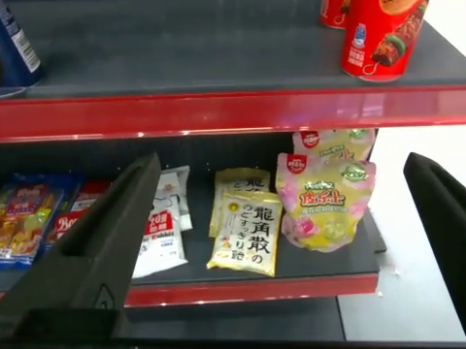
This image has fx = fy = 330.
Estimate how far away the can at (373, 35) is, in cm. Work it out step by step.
True span: about 6.3 cm
Edges: (345, 30), (415, 43)
Span in the image = sqrt((415 - 345)^2 + (43 - 30)^2) = 71 px
Distance from the camera = focal length * true span / span in the image = 330 * 6.3 / 71 = 29.3 cm
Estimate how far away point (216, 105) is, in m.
0.30
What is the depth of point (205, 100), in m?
0.30
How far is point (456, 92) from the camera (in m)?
0.32
